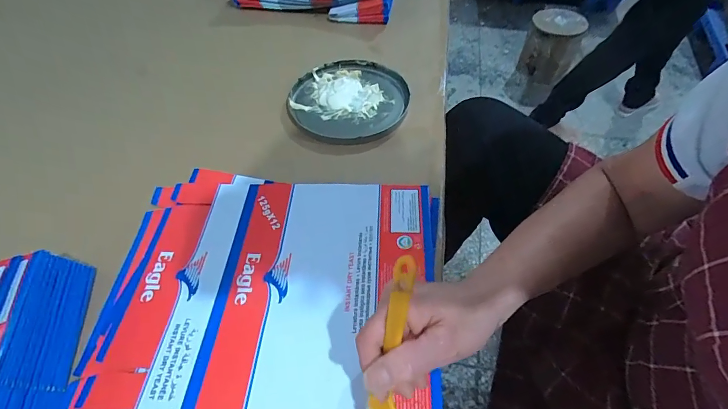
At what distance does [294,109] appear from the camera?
20.37 inches

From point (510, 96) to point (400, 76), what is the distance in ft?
4.51

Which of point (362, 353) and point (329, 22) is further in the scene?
point (329, 22)

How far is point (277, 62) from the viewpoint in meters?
0.69

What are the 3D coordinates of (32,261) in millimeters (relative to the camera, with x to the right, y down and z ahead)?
(-296, 51, 333)

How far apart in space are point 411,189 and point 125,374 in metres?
0.32

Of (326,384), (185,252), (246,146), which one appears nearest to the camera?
(326,384)

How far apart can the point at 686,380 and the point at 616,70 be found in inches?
52.89

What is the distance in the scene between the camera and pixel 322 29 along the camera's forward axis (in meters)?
0.64

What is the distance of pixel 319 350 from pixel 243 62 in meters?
0.59

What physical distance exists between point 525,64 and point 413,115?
57.93 inches

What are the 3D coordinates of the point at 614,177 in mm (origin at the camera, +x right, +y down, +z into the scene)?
(229, -25, 342)

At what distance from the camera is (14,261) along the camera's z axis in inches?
13.05

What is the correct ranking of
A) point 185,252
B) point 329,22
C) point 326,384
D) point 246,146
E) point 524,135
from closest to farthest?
point 326,384 → point 185,252 → point 524,135 → point 329,22 → point 246,146

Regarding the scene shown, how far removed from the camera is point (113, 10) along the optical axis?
0.88 metres

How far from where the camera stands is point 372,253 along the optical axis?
0.37 metres

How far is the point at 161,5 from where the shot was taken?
2.782 ft

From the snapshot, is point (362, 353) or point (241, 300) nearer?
point (362, 353)

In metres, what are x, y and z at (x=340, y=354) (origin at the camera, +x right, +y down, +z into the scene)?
(-0.019, 0.125, 0.312)

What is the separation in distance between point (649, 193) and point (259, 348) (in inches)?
14.13

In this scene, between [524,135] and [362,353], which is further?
[524,135]

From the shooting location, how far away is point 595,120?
1.56 meters

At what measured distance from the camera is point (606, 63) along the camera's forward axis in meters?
1.29
